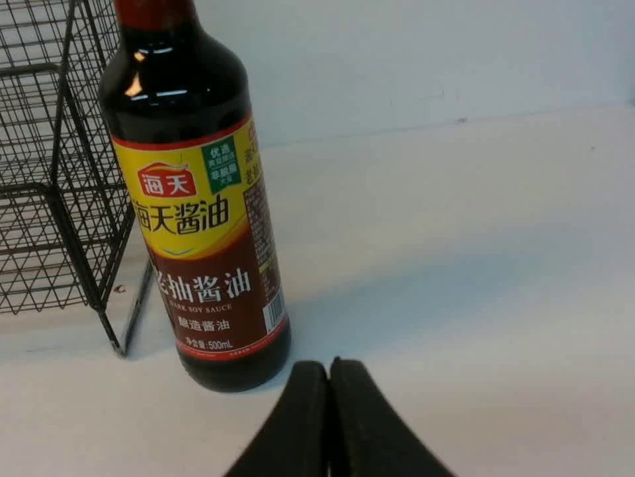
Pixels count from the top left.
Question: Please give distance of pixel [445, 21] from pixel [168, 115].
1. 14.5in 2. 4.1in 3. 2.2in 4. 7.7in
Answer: 1. 14.5in

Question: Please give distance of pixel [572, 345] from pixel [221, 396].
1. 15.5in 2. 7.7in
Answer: 2. 7.7in

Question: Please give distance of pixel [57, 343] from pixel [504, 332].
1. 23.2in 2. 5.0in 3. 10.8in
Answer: 3. 10.8in

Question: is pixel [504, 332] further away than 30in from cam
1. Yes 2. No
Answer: 2. No

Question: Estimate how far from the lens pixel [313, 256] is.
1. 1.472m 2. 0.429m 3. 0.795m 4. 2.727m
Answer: 2. 0.429m

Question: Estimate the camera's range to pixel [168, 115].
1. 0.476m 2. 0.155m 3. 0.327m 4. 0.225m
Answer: 4. 0.225m

